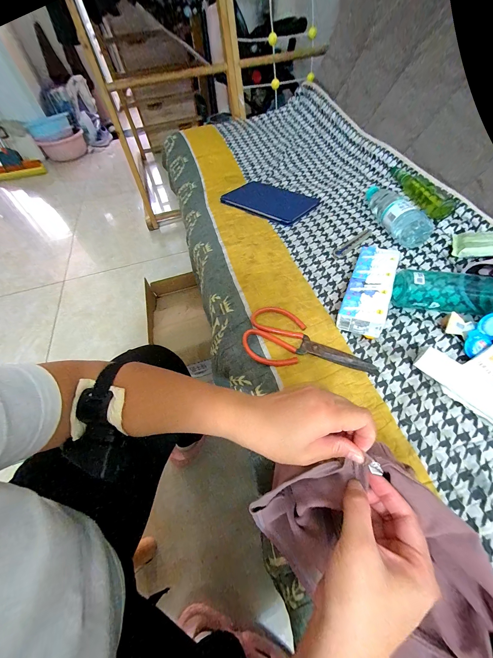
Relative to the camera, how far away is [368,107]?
83.9 centimetres

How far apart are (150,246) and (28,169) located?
145.7 centimetres

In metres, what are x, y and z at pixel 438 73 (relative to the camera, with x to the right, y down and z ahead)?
(0.526, -0.696, 0.662)

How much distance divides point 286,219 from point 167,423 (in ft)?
1.924

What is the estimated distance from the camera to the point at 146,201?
1.482 meters

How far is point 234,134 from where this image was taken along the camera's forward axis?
1.058 metres

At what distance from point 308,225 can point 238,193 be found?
10.32 inches

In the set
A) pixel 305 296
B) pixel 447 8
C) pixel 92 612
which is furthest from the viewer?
pixel 447 8

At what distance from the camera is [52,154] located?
1.967 m

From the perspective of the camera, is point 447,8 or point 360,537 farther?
point 447,8

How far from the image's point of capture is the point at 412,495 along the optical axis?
0.209 meters

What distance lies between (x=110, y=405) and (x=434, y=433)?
428 mm

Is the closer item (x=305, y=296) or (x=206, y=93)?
(x=305, y=296)

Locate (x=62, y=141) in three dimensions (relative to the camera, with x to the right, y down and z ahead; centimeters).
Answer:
(-139.1, -142.1, 183.6)

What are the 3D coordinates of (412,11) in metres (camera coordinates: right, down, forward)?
(0.464, -0.888, 0.679)

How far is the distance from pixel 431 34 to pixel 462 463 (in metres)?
1.055

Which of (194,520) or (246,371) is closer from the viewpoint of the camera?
(246,371)

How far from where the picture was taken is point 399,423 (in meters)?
0.359

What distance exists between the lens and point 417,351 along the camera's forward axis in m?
0.430

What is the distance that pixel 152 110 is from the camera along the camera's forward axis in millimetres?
1751

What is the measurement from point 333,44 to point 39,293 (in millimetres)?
1762

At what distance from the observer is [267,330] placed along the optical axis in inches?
17.21

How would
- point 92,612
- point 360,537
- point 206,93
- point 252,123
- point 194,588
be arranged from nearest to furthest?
point 360,537, point 92,612, point 194,588, point 252,123, point 206,93
